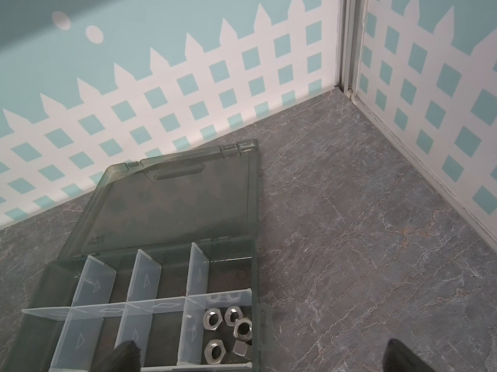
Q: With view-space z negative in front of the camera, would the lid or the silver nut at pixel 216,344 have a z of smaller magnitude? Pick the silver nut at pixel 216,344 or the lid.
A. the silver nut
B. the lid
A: A
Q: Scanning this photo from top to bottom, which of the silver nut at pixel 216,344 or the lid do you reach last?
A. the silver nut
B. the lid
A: A
